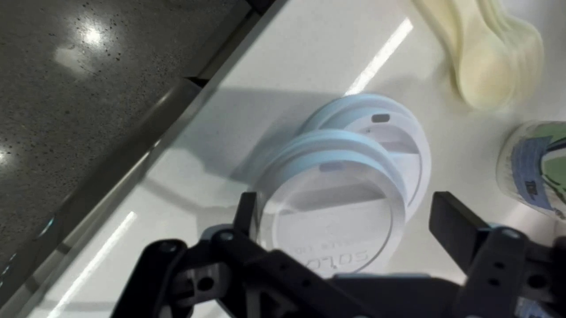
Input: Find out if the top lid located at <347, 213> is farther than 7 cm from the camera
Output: Yep.
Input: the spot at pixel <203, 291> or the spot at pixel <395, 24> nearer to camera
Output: spot at pixel <203, 291>
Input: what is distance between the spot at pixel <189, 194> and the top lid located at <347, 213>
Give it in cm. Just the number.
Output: 8.0
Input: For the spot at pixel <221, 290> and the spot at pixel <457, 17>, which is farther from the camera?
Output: spot at pixel <457, 17>
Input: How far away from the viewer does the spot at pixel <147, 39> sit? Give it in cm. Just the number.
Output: 90.9
